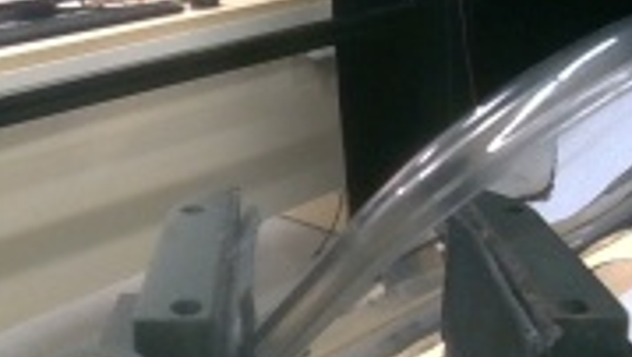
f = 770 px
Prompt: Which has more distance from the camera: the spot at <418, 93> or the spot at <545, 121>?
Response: spot at <418, 93>

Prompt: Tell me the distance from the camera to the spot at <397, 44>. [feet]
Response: 4.6

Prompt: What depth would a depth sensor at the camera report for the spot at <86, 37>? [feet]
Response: 4.6

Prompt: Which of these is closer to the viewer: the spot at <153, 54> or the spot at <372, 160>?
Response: spot at <153, 54>

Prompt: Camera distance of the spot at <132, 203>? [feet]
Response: 5.0

